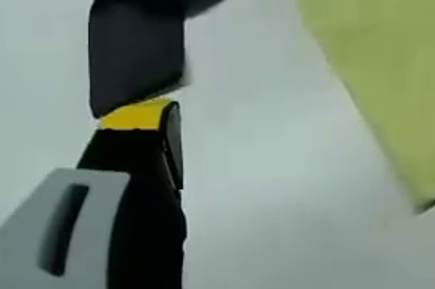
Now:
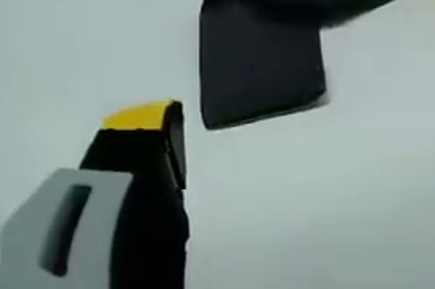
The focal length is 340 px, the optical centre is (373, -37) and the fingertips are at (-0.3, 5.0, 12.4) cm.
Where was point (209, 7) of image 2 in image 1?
[96, 11]
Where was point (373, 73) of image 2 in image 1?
[225, 54]
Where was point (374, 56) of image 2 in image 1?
[230, 39]
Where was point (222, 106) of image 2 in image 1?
[105, 98]
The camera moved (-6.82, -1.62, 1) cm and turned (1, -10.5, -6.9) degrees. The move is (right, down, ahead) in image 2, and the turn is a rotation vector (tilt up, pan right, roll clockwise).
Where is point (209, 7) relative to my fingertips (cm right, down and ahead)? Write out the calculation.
In image 1: (96, 11)
Lens distortion: too large to triangulate
Estimated depth ≈ 25.1 cm
Right of the camera ≈ -13.3 cm
Down from the camera ≈ 3.6 cm
Offset = (right, down, depth) - fingertips = (-13.3, 3.6, 25.1) - (-0.3, 5.0, 12.4) = (-13.0, -1.4, 12.7) cm
Would the fingertips close on that exact spot? no
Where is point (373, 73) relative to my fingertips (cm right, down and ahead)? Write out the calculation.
In image 1: (225, 54)
Lens distortion: too large to triangulate
Estimated depth ≈ 21.6 cm
Right of the camera ≈ 0.0 cm
Down from the camera ≈ 7.3 cm
Offset = (right, down, depth) - fingertips = (0.0, 7.3, 21.6) - (-0.3, 5.0, 12.4) = (0.3, 2.3, 9.2) cm
Would the fingertips close on that exact spot? no
